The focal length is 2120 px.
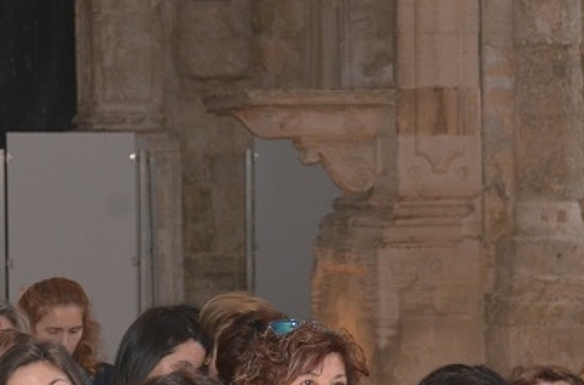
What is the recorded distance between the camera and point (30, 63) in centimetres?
1695

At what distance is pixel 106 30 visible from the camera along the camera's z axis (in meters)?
16.0

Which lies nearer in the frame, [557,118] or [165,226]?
[557,118]

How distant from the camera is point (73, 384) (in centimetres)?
544

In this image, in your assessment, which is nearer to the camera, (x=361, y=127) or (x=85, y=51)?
(x=361, y=127)

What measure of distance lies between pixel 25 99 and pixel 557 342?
5.96 meters

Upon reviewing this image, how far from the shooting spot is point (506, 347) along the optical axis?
12.6 metres

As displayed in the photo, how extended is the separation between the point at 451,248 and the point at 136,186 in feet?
6.73

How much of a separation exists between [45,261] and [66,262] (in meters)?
0.16

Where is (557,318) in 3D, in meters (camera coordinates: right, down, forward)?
(1.58, 0.75, 12.56)

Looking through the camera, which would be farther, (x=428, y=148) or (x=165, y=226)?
(x=165, y=226)

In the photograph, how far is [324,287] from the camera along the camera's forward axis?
13523 mm

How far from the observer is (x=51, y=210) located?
13.3 metres

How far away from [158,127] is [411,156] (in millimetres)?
3559

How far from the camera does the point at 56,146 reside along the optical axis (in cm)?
1324

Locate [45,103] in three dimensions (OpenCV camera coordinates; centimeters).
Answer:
(-194, -70, 1697)

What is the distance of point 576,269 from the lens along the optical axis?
41.5ft

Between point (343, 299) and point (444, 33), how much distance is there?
1.77m

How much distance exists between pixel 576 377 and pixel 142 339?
1.75 m

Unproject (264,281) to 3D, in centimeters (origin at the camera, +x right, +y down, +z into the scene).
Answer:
(-19, 63, 1495)

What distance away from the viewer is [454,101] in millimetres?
13136
